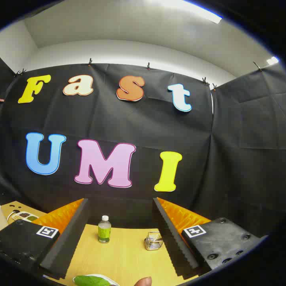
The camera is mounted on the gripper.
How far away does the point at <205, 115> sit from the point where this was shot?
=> Approximately 38.7 in.
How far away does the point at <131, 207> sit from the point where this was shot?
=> Approximately 29.2 in.
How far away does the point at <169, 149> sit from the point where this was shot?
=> Approximately 33.7 in.
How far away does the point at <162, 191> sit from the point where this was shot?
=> Approximately 31.8 in.
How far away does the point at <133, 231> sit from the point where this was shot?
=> Approximately 24.2 in.
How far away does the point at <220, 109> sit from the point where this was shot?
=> Approximately 37.3 in.
